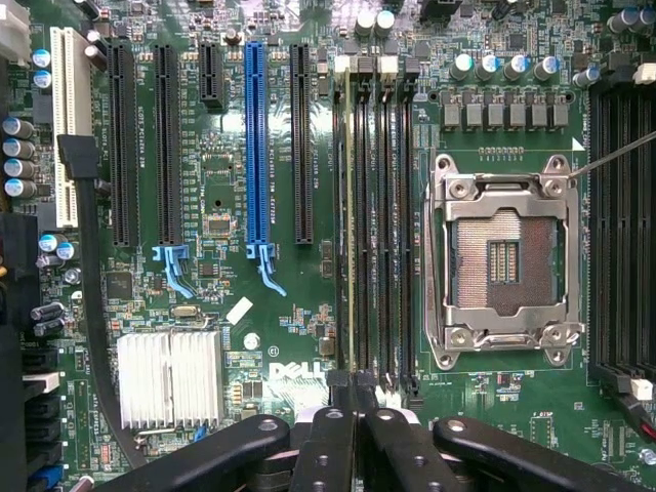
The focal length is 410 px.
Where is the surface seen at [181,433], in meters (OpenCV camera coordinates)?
(-0.069, 0.087, 0.192)

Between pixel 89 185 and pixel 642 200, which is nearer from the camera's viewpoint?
pixel 89 185

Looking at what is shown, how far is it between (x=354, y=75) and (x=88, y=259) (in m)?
0.14

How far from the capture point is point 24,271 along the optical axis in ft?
0.57

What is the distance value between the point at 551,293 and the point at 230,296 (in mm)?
155

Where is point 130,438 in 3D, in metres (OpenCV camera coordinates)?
(-0.091, 0.087, 0.186)

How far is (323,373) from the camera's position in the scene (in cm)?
19.4

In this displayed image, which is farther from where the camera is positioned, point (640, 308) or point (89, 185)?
point (640, 308)

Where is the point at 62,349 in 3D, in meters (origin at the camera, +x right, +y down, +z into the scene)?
(-0.126, 0.047, 0.190)

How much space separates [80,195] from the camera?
0.560 feet

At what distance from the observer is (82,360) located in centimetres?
19.1

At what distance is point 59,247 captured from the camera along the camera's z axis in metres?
0.18

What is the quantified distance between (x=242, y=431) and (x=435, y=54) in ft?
0.60

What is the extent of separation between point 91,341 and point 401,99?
0.18 m

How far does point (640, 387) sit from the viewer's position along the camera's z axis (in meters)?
0.18

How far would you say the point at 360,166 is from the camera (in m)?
0.19

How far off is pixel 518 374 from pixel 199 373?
0.503ft

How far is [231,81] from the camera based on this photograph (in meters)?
0.19

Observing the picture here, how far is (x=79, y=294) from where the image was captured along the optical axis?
190 millimetres

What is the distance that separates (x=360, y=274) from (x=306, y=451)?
0.365 feet
